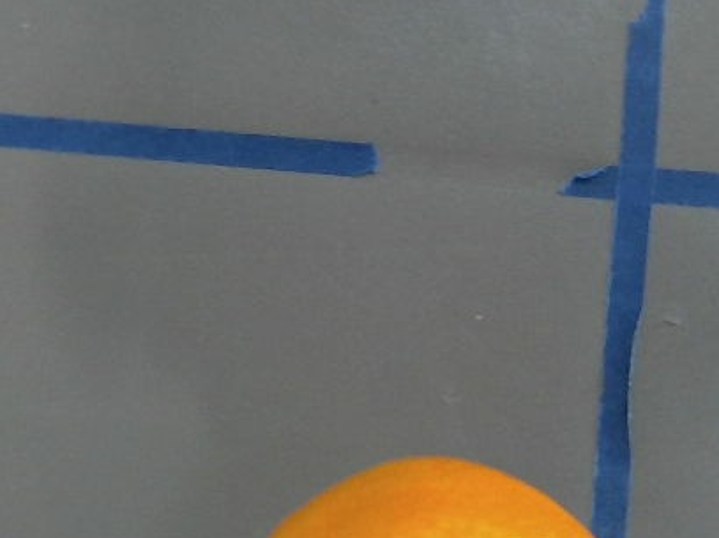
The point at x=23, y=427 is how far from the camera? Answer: approx. 23.9 centimetres
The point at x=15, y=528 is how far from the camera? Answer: approx. 24.0 centimetres
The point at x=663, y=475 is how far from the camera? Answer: approx. 22.8 centimetres
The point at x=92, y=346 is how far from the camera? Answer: approx. 23.7 centimetres
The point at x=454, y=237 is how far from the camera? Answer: approx. 23.1 centimetres
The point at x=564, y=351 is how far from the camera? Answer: approx. 22.9 centimetres
